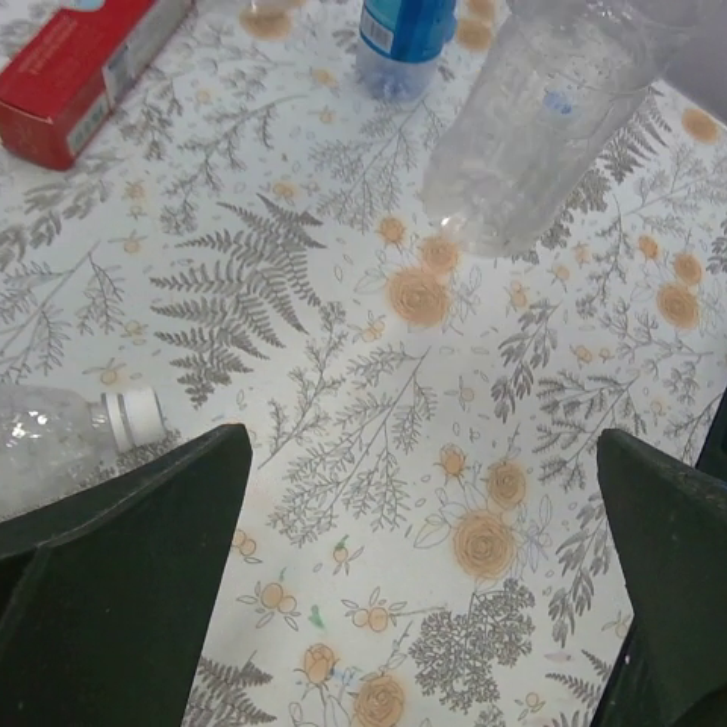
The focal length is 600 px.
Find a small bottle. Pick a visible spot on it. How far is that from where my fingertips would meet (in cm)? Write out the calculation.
Where the fingertips would meet: pixel (421, 441), depth ≈ 14.9 cm
Small bottle: pixel (406, 34), depth ≈ 41.1 cm
Forward = object depth − fingertip depth = 41.1 − 14.9 = 26.2 cm
Right of the fingertips ≈ -1.3 cm
Down from the fingertips ≈ -25.1 cm
Straight-line distance = √(forward² + right² + down²) = √(26.2² + (-1.3)² + (-25.1)²) = 36.3 cm
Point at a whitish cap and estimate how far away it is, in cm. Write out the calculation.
Pixel: (134, 415)
Edges: (128, 391), (144, 444)
Size in pixels = √((144 − 128)² + (444 − 391)²) = 55 px
Physical size ≈ 2.8 cm
Depth = focal length × physical size ÷ size in pixels = 600 × 2.8 ÷ 55 = 30.5 cm
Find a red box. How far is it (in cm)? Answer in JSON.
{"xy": [56, 91], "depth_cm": 34.6}
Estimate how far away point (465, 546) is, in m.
0.36
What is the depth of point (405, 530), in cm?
35.6
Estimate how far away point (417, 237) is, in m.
0.43
